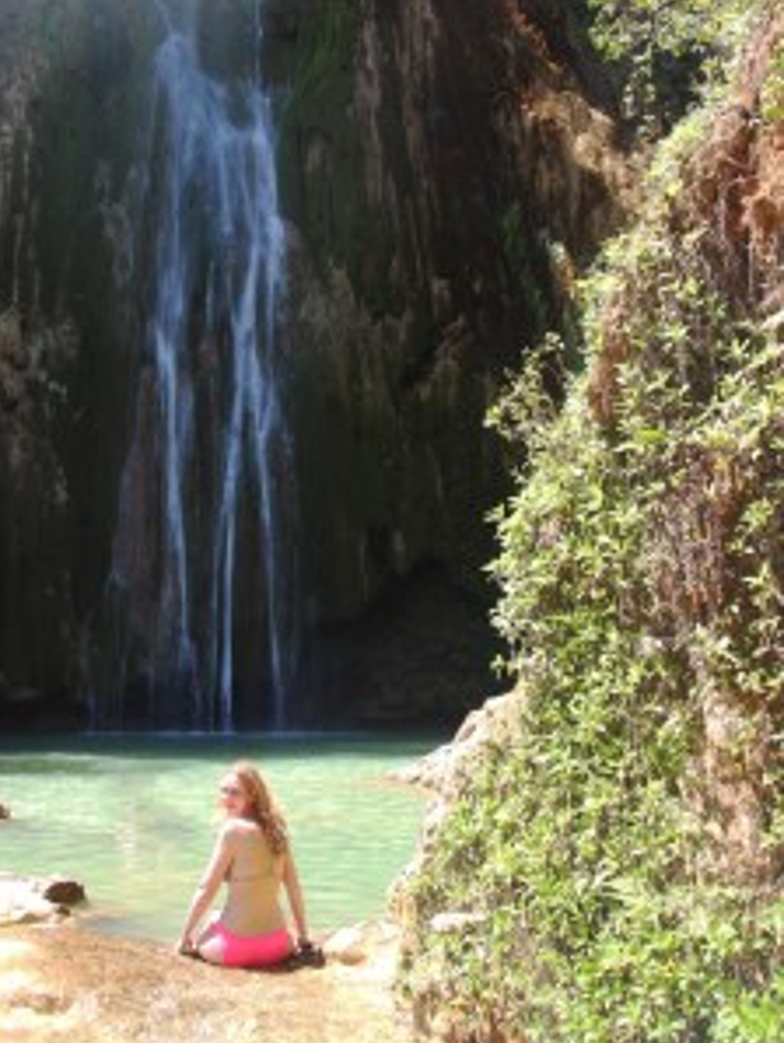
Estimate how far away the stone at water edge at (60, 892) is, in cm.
752.0
